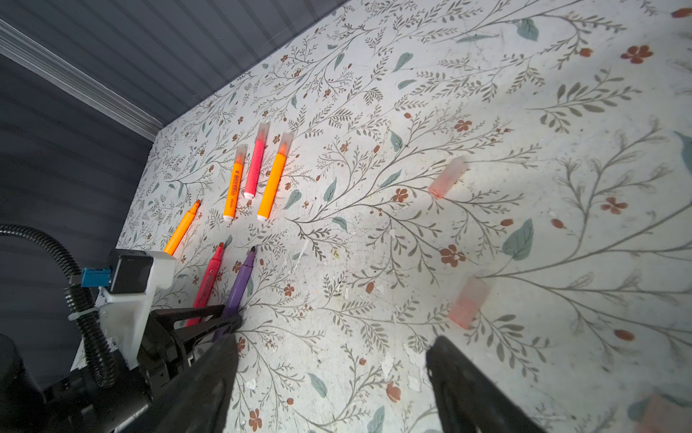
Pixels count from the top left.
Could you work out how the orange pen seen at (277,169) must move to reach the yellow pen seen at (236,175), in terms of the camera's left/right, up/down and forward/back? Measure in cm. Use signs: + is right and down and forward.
-8.1, 0.1, 5.1
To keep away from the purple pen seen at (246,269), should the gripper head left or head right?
right
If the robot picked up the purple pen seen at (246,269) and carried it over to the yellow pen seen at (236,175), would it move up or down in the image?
up
